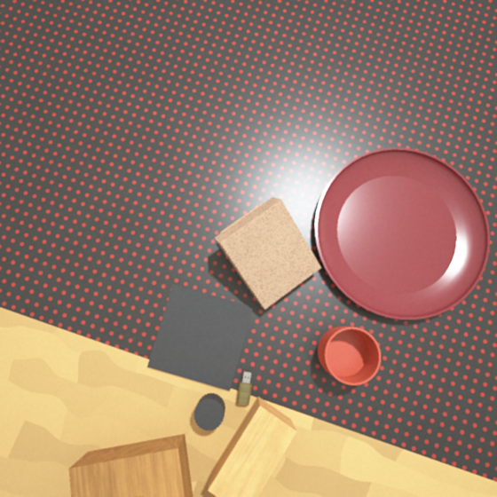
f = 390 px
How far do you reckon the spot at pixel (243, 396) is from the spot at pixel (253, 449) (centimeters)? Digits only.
5.6
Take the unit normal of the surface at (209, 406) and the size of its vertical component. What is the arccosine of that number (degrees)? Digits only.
0
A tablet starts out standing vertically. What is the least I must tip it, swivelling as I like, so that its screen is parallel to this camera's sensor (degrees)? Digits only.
80
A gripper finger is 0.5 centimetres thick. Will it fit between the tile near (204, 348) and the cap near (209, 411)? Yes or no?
yes
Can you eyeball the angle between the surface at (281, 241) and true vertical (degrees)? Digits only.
62
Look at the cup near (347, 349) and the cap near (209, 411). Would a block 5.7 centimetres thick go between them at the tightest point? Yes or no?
yes
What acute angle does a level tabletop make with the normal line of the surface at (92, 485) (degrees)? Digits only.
90
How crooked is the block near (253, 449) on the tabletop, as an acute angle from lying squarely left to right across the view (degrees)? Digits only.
57
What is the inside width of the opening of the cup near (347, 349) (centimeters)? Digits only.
5.4
